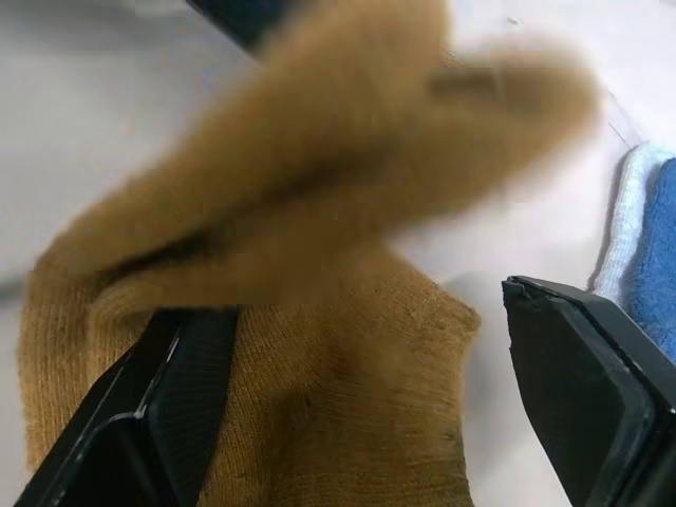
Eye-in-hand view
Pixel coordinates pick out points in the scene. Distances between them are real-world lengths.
The distance of the spot at (439,479) from the spot at (318,361) is about 34 millimeters.
Straight-line distance, the spot at (174,443) to the spot at (534,420): 65 millimeters.
Measured from the camera, the spot at (365,374) is 92 millimeters away.
The camera's distance to the spot at (534,420) comes out to 80 millimeters.
The distance between the lens and the spot at (167,335) is 68 millimeters.
